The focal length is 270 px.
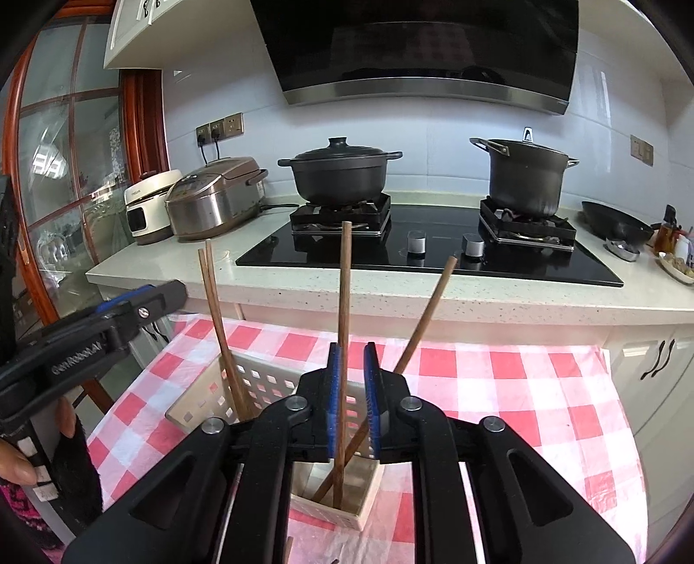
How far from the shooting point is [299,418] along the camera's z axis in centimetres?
7.3

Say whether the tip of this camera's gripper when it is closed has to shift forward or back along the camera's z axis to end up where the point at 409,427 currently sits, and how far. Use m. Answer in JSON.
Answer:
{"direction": "back", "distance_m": 0.057}

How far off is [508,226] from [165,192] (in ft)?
3.429

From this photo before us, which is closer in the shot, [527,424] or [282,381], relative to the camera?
[282,381]

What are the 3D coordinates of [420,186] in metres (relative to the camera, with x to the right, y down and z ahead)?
(0.244, -0.339, 0.841)

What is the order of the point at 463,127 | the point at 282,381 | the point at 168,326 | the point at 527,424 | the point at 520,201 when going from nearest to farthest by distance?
the point at 282,381 → the point at 527,424 → the point at 520,201 → the point at 168,326 → the point at 463,127

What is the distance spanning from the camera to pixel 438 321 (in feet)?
1.262

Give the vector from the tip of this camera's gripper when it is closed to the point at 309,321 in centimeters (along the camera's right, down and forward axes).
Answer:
(-6.7, 2.2, 32.0)

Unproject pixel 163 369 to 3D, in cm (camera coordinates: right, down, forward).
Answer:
(-33.5, 14.9, 38.3)

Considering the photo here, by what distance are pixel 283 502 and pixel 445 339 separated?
1.298ft

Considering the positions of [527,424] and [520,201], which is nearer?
[527,424]

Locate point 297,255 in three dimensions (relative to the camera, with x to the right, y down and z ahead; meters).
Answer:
(-0.098, -0.061, 0.509)

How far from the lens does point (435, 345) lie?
40.3cm

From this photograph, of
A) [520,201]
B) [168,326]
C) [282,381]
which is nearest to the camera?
[282,381]

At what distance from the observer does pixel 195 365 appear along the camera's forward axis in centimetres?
39.5

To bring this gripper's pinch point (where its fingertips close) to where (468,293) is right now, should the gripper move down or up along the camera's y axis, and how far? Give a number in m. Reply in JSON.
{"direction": "up", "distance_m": 0.028}

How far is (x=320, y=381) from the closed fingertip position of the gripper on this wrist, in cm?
3.9

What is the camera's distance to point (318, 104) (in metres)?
0.767

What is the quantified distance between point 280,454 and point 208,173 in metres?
0.787

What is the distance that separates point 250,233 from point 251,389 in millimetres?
555

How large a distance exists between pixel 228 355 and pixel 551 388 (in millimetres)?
413

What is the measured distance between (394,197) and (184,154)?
0.974 metres

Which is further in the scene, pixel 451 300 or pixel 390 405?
pixel 451 300

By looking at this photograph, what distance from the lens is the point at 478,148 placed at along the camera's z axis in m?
0.721

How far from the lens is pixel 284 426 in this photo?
68 millimetres

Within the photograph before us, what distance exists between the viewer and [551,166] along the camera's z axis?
0.399 m

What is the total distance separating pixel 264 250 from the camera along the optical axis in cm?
54.5
